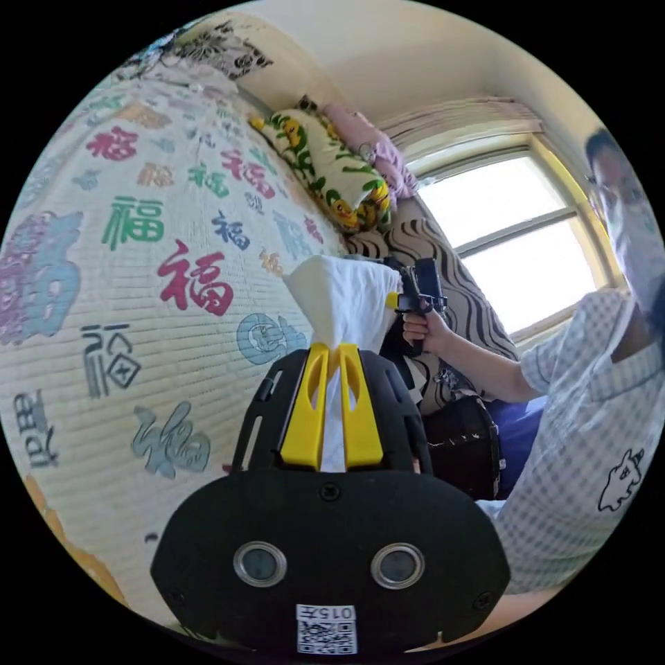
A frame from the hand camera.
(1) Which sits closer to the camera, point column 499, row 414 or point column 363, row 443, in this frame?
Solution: Point column 363, row 443
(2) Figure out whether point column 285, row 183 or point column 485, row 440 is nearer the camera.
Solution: Point column 485, row 440
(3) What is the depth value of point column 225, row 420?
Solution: 0.176 meters
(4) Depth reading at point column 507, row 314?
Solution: 0.962 meters
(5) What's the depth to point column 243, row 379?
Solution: 0.214 meters
